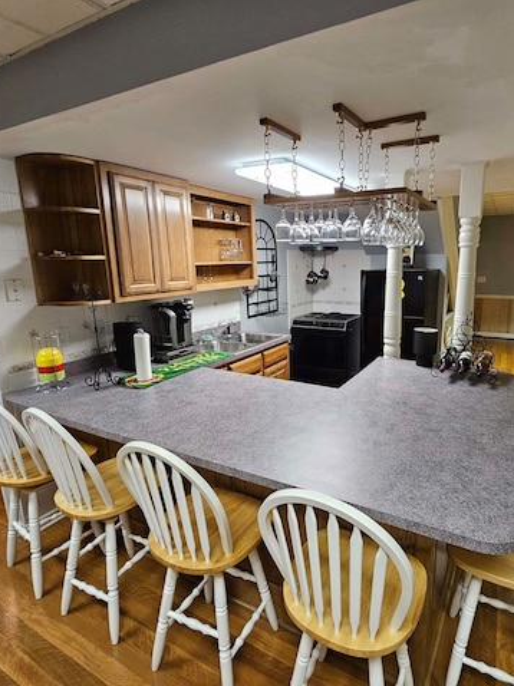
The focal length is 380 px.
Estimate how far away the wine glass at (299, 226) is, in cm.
214.3
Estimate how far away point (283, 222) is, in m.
2.131
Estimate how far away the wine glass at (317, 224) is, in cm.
213.1
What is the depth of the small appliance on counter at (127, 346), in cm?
249.8
